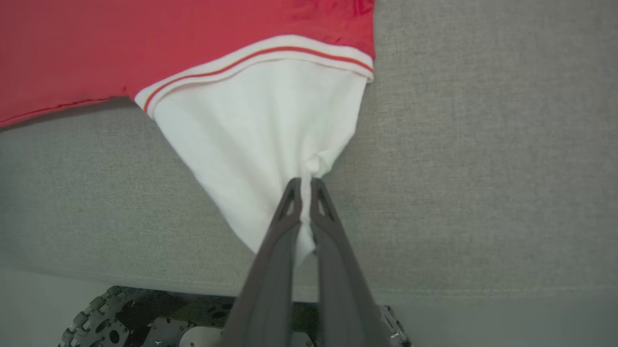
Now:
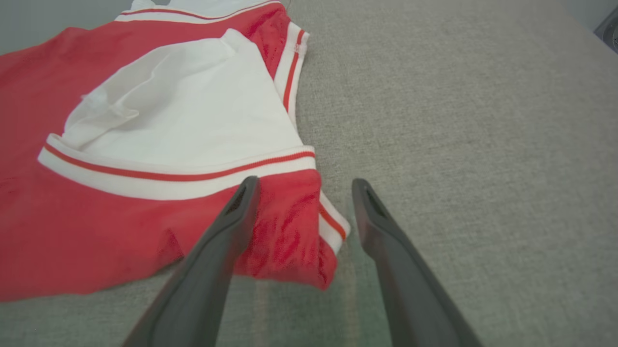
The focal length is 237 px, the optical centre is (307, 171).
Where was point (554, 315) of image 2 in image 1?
[528, 41]
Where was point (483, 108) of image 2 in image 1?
out of view
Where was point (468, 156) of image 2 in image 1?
out of view
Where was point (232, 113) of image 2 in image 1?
out of view
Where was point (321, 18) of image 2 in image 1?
out of view
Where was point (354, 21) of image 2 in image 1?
out of view
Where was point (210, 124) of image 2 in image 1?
out of view
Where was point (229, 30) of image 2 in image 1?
out of view
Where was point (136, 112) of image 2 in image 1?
out of view
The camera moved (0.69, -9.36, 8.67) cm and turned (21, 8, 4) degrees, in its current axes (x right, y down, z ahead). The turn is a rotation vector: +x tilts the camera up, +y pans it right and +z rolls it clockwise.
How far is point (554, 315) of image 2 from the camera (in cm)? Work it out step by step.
Match in image 1: (528, 41)
Lens distortion: too large to triangulate
Estimated depth ~ 9.4 cm
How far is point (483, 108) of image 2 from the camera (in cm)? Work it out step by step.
Match in image 1: out of view, so can't triangulate
Estimated depth ~ 14.2 cm
